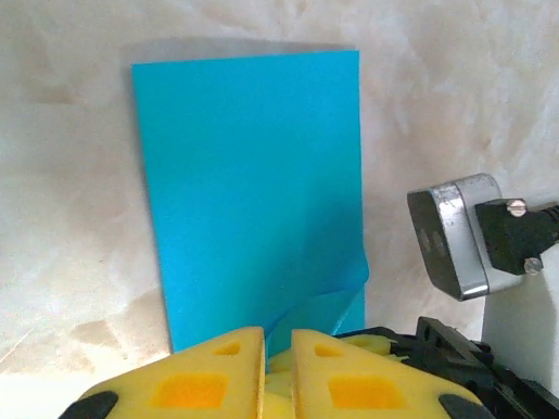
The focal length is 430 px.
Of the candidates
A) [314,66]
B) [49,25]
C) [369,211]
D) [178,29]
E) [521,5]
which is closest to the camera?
[49,25]

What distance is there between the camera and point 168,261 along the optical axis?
0.459ft

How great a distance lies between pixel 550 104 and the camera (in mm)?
307

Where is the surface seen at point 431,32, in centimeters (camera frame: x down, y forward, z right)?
(-8.6, 20.3, 7.4)

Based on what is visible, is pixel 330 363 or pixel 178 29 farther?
pixel 178 29

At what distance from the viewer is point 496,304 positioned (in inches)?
6.24

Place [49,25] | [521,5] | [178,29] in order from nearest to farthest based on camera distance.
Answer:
[49,25]
[178,29]
[521,5]

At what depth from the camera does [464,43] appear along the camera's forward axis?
0.223m

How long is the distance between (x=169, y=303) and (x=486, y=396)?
0.105 m

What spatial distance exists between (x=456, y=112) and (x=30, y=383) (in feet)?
0.737

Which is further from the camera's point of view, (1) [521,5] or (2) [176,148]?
(1) [521,5]

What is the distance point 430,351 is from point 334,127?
3.61 inches

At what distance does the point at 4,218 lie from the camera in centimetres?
10.9

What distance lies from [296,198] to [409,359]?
0.233ft

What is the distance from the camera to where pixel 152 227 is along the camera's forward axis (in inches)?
5.30

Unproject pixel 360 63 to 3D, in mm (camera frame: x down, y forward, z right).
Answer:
(-62, 178, 34)

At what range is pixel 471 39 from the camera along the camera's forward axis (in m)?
0.226

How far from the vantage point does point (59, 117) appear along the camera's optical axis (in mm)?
112

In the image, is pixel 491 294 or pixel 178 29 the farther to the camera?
pixel 491 294

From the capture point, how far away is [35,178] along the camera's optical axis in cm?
11.1

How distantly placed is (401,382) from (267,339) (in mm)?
111

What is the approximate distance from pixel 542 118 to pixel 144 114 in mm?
291

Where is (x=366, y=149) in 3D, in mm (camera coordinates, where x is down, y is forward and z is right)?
(-27, 191, 39)
